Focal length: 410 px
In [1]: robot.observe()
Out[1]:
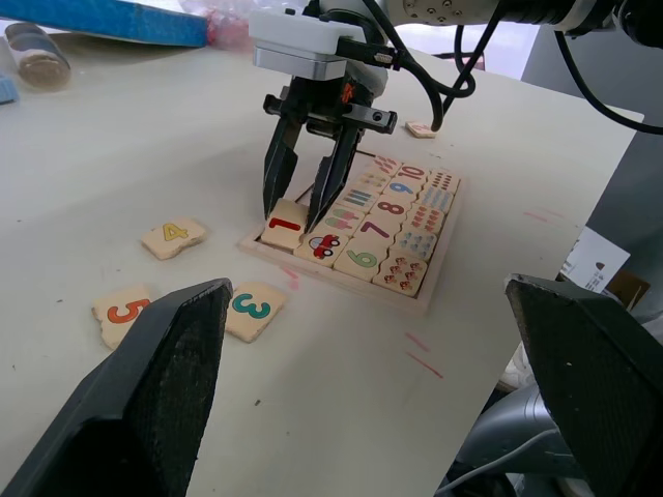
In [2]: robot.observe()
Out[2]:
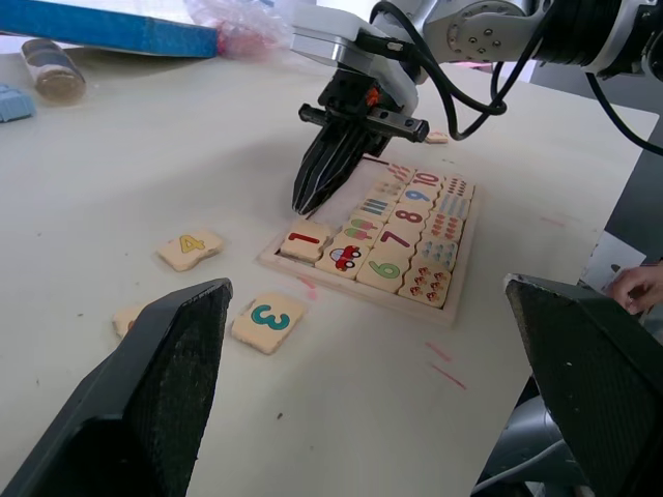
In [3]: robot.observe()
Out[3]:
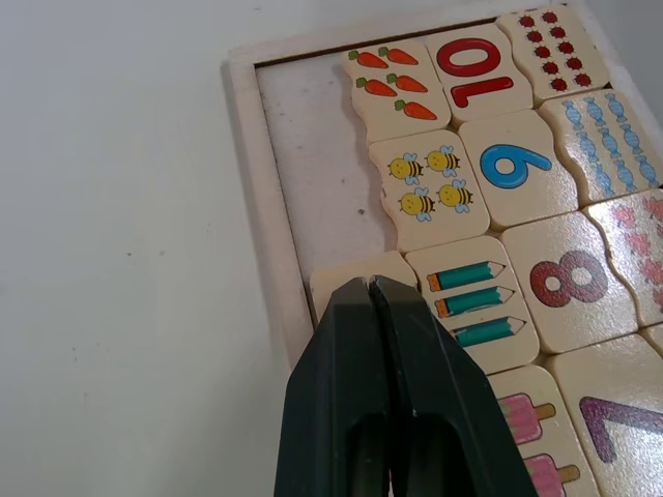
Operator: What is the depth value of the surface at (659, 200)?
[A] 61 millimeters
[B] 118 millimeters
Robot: B
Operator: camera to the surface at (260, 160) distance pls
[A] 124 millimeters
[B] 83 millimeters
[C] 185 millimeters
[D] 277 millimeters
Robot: A
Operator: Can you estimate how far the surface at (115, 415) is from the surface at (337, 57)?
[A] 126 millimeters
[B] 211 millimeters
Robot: A
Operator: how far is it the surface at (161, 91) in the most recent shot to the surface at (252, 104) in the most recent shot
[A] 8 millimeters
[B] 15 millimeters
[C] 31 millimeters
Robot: C
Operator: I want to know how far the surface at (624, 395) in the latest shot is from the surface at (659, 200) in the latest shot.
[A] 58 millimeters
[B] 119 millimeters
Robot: A
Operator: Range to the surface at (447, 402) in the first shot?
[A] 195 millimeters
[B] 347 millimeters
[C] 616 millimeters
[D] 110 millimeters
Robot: A
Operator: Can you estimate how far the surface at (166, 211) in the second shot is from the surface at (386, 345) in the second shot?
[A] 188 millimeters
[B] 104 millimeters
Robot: A
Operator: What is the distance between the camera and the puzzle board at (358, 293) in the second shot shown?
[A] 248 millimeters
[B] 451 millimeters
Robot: A
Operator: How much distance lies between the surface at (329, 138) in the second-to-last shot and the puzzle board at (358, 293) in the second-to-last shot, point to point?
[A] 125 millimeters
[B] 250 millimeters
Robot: A
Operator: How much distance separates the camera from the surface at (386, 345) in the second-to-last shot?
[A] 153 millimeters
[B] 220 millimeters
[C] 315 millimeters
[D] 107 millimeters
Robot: B
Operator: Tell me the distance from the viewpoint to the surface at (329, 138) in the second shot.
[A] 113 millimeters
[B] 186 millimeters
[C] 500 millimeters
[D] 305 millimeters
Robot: D
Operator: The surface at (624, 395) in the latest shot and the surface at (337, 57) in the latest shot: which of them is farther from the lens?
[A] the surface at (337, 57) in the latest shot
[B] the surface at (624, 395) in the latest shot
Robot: A
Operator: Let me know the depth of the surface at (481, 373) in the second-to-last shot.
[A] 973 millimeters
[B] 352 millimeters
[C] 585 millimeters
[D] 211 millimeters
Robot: D
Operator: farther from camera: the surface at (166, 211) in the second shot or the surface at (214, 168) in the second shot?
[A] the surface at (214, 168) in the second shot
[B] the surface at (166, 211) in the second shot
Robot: A
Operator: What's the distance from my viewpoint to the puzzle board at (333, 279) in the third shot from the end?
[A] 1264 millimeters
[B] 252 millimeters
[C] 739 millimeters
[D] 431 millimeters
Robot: B
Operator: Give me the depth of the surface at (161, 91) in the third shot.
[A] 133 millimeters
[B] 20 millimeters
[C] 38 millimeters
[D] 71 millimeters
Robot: A
